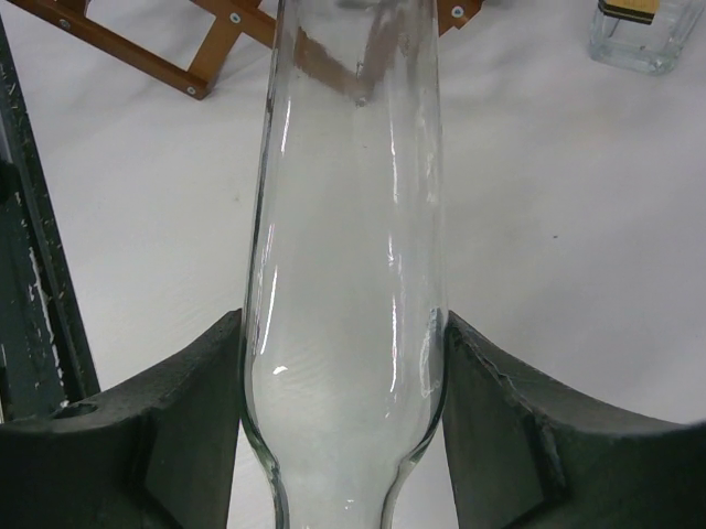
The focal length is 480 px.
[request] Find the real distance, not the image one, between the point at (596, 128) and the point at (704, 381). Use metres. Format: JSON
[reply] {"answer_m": 0.177}
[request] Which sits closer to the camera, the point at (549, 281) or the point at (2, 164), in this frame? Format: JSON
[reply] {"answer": "point at (549, 281)"}
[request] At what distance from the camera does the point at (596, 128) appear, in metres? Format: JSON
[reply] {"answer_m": 0.332}
